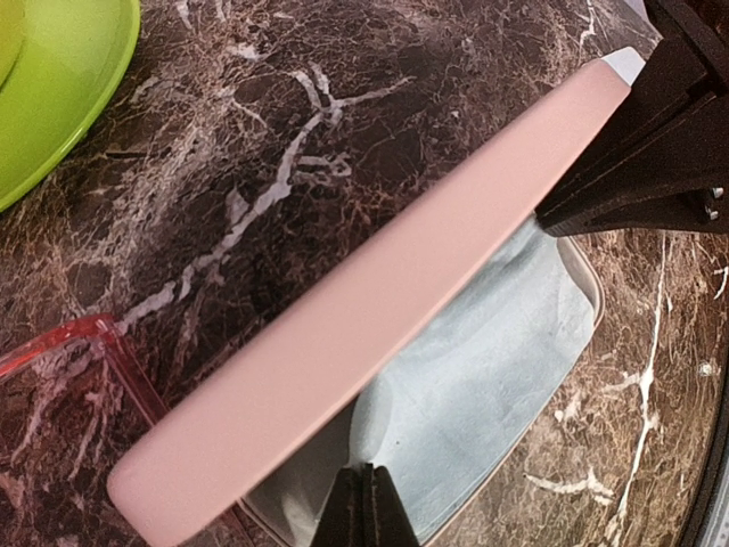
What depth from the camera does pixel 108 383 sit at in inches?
4.28

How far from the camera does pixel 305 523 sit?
0.114 metres

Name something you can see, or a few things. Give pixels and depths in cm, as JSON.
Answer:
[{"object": "red-framed sunglasses", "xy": [68, 342], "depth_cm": 10.7}]

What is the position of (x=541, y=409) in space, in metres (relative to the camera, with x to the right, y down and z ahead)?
(0.078, 0.056, 0.143)

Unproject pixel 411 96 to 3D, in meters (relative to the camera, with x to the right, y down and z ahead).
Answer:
(0.026, -0.081, 0.165)

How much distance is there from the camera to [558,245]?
0.499 feet

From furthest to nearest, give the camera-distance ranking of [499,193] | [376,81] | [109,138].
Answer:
[376,81]
[109,138]
[499,193]

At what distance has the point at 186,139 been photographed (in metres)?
0.133

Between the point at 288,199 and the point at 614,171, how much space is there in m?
0.111

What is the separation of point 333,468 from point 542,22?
0.299 meters

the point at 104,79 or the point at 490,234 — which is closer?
the point at 490,234

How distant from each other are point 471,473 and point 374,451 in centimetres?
4.1

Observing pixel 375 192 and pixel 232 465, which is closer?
pixel 232 465

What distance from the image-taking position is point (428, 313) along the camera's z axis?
6.0cm

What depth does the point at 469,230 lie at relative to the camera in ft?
0.215

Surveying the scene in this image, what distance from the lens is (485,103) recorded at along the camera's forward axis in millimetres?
177

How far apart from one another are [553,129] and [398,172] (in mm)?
83

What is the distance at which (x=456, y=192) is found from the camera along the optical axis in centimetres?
6.7
